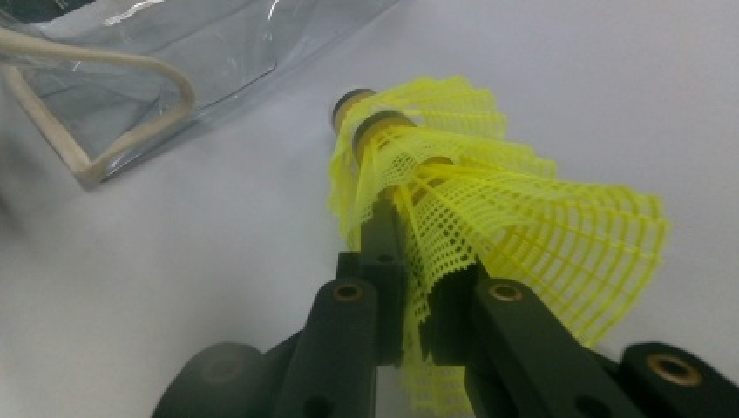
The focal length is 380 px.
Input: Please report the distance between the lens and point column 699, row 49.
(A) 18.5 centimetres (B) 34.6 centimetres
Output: A
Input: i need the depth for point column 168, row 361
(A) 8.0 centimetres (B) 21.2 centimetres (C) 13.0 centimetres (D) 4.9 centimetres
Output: C
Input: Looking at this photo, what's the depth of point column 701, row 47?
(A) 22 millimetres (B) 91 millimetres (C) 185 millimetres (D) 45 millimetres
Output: C
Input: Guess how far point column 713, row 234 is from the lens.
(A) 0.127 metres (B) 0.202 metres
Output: A
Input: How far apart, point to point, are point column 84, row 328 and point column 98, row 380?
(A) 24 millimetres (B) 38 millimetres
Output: A
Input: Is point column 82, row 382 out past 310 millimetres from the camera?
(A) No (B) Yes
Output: A
